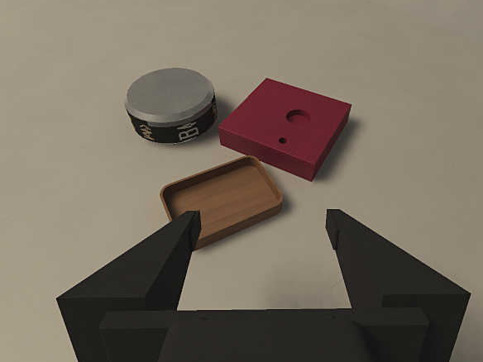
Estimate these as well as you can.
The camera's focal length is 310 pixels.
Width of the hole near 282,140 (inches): 0.3
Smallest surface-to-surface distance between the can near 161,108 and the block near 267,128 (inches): 0.8
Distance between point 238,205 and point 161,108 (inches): 4.5
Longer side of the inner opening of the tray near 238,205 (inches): 3.2
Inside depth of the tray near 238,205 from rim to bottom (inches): 0.4
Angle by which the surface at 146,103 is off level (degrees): 0
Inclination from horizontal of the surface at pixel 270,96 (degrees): 0
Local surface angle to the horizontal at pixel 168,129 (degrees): 90
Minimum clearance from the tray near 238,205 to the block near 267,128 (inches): 0.3
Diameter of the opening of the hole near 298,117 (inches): 0.9
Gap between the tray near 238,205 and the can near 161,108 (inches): 2.0
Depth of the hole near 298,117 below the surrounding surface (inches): 0.3
